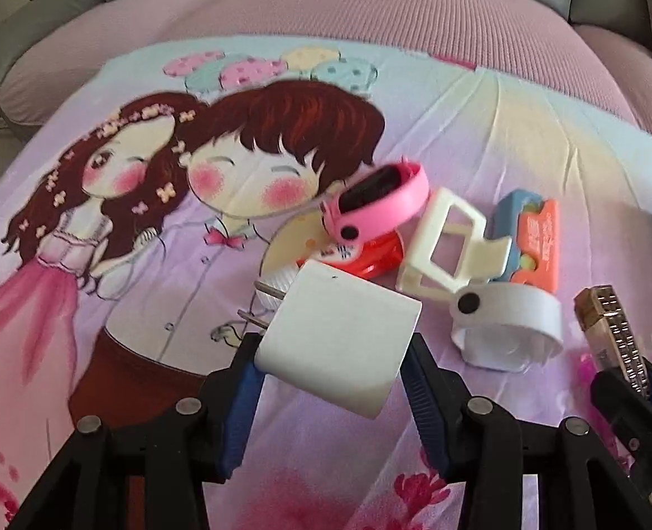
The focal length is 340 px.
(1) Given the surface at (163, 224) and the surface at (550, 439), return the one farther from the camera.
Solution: the surface at (163, 224)
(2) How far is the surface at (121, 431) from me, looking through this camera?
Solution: 2.8 in
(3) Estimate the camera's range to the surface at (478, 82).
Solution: 10.3 in
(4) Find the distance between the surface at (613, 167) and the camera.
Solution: 8.1 in
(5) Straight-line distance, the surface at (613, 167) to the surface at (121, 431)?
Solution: 13.8 in
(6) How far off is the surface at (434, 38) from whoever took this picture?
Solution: 12.9 in
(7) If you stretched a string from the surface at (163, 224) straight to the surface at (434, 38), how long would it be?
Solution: 14.1 in
